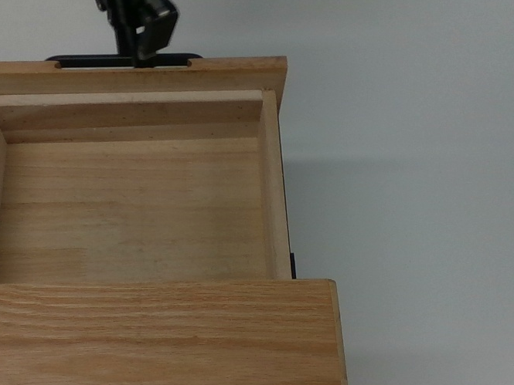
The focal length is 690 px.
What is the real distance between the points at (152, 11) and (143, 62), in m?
0.085
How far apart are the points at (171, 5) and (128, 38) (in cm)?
11.1
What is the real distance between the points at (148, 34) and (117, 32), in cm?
8.3
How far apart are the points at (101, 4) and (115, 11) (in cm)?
2.5
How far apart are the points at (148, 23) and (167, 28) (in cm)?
2.1
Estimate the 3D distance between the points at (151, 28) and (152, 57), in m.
0.070
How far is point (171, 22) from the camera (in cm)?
60.6
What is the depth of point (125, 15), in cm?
62.2
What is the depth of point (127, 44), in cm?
69.7
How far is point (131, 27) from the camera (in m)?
0.632
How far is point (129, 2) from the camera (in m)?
0.615
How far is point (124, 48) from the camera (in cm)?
69.8
